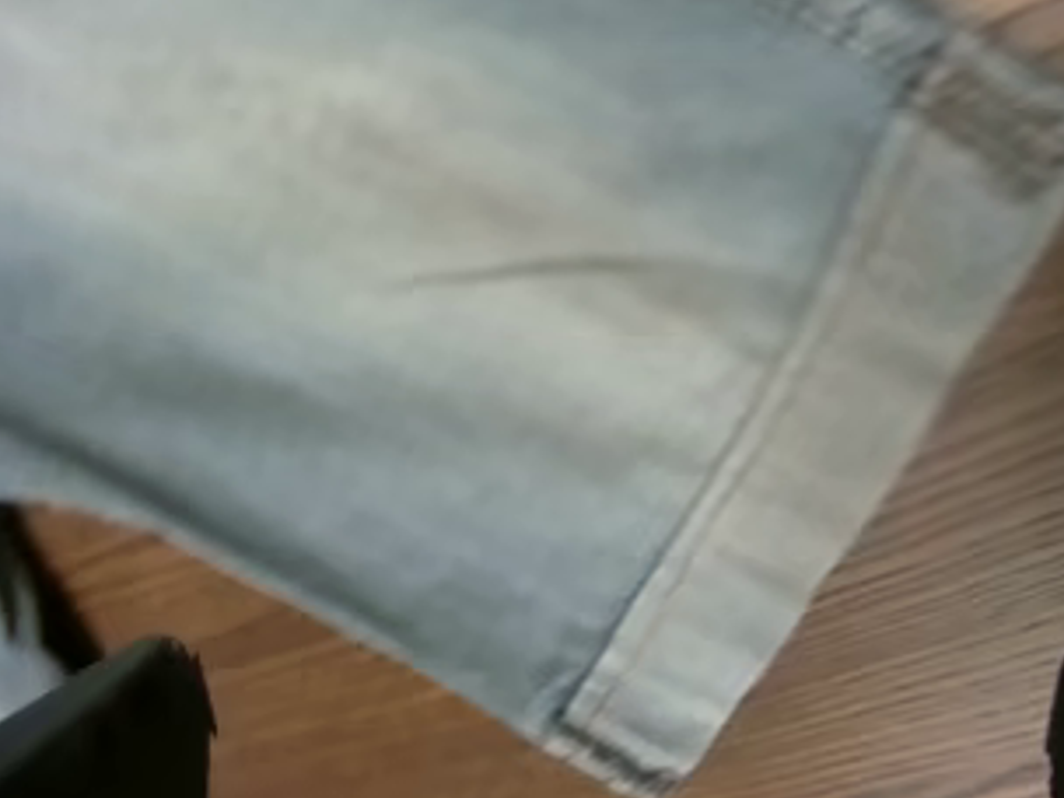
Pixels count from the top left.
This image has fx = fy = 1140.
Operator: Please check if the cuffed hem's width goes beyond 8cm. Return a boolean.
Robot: false
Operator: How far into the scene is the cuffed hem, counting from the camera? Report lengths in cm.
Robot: 22.3cm
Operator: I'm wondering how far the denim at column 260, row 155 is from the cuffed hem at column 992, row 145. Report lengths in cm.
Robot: 17.5cm
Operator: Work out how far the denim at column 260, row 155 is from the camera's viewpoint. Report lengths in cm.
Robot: 28.5cm
